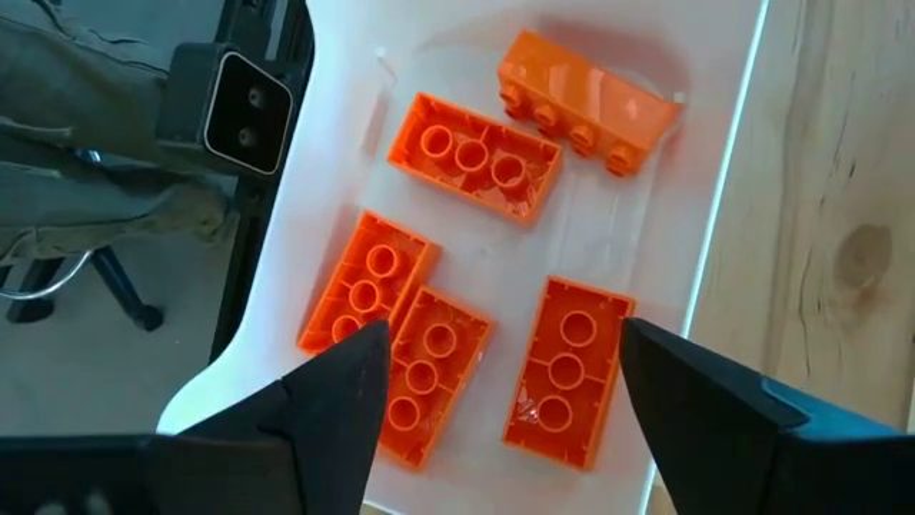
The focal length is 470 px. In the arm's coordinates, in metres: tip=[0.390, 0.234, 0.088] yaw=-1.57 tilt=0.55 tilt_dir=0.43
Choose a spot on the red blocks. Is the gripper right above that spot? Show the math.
Red blocks: pixel (472, 155)
Where the gripper would land: (536, 332)
Offset right in the picture ≈ -0.024 m
Offset up in the picture ≈ 0.071 m
Picture right, in the arm's axes = (cos(yaw), sin(yaw)) = (cos(-1.57), sin(-1.57)) = (0.001, -1.000)
Picture up, in the arm's axes = (-sin(yaw), cos(yaw)) = (1.000, 0.001)
Move = offset right · picture right + offset up · picture up = -0.024 · (0.001, -1.000) + 0.071 · (1.000, 0.001) = (0.071, 0.024) m
Target = tip + move = (0.390, 0.234) + (0.071, 0.024) = (0.461, 0.258) m
Distance to move = √(0.071² + 0.024²) = 0.075 m
Lined up (within 0.02 m)? 0.075 ≥ 0.02, so no
